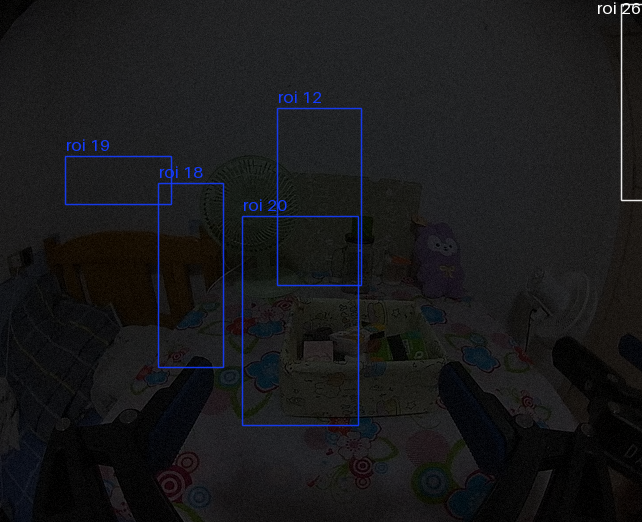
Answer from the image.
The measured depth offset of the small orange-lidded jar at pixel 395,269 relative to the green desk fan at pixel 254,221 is 7 inches.
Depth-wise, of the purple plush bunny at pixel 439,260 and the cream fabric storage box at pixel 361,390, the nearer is the cream fabric storage box.
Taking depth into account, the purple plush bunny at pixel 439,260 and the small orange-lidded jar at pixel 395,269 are 5 inches apart.
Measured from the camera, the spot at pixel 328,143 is 27 inches away.
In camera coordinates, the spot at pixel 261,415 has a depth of 12 inches.
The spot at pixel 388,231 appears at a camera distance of 30 inches.
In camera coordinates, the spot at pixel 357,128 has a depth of 27 inches.
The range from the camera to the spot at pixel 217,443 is 10 inches.
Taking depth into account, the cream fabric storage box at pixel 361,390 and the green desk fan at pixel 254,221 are 15 inches apart.
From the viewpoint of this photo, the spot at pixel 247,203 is 20 inches away.
